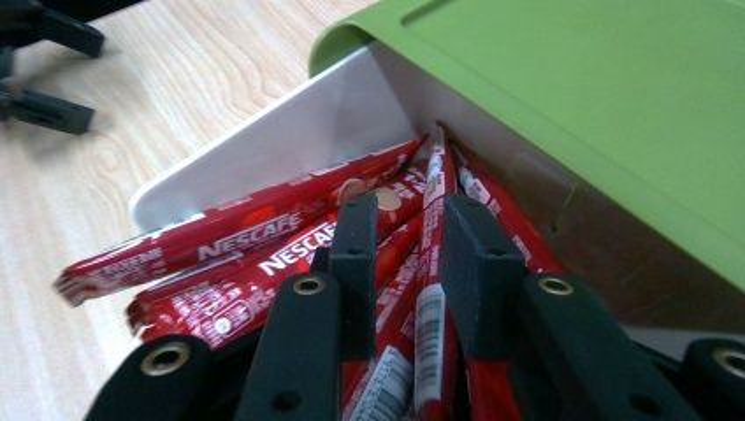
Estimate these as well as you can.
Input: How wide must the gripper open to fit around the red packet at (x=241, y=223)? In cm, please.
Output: ~1.8 centimetres
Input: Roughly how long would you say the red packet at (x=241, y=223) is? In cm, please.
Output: ~13.2 centimetres
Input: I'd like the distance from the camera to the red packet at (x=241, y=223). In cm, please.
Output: ~12.8 centimetres
